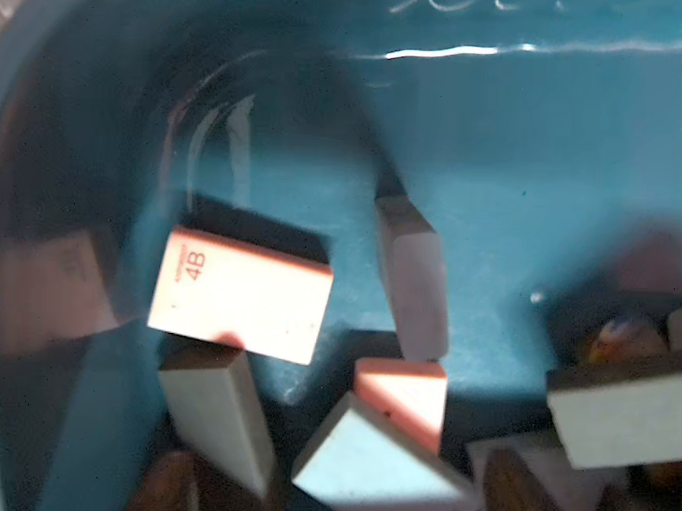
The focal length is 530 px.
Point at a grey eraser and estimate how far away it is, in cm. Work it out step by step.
Pixel: (667, 408)
Edge pixels: (645, 358), (660, 462)
Span in the image = √((660 − 645)² + (462 − 358)²) = 105 px
True span ≈ 2.6 cm
Distance from the camera = focal length × true span / span in the image = 530 × 2.6 / 105 = 13.1 cm
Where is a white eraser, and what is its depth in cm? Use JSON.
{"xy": [394, 490], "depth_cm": 14.0}
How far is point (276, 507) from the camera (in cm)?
14.3
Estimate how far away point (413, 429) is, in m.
0.147
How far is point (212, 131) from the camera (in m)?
0.142
